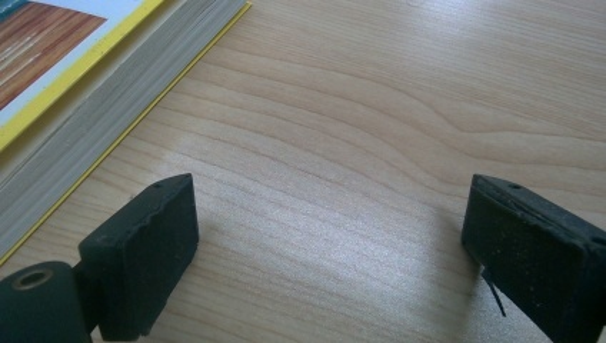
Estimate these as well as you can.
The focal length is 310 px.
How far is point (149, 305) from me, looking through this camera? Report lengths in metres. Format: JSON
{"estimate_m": 0.067}
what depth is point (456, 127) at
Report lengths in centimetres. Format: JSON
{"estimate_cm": 12.0}
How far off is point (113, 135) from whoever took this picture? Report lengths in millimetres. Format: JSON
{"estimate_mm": 115}
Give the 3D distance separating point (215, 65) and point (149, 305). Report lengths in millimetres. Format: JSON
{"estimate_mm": 103}
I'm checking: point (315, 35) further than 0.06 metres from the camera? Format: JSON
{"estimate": true}
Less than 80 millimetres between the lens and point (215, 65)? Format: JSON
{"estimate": false}
